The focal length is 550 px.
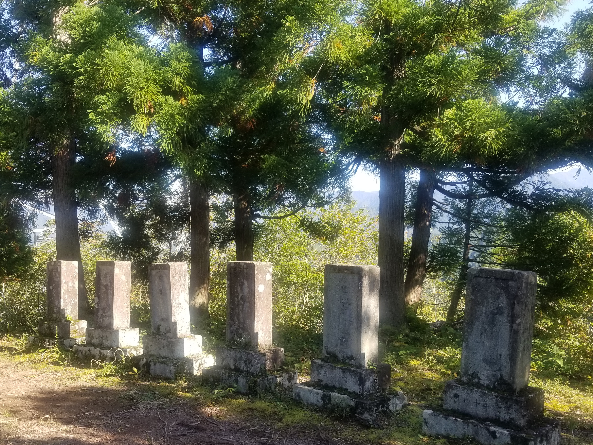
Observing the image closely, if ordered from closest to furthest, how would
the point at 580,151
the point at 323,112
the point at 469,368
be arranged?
the point at 469,368 < the point at 580,151 < the point at 323,112

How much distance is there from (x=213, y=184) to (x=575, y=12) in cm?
664

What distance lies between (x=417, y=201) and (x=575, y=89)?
3.07m

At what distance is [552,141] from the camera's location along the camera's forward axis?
7643 mm

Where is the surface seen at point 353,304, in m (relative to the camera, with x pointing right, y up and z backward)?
(0.55, -0.79, -5.33)

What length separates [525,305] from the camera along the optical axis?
4521mm

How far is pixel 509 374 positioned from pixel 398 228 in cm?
470

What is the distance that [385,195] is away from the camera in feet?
29.7

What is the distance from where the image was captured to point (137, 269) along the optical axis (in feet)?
37.2

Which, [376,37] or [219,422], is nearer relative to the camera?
[219,422]

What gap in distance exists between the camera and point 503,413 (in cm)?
445

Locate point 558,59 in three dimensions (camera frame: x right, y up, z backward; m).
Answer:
(4.13, 2.55, -9.07)

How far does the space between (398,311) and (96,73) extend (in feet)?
19.6

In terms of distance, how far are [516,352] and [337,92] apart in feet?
17.7

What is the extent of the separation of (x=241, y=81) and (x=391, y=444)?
20.8ft

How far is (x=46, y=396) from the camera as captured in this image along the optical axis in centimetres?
582

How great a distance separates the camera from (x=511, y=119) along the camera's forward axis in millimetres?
7813

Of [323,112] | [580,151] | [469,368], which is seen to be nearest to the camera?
[469,368]

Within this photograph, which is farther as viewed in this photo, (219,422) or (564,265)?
(564,265)

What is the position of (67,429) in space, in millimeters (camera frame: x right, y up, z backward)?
(-2030, -1828, -4682)

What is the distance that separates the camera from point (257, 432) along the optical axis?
4.76m

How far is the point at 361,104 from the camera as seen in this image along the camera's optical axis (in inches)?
318
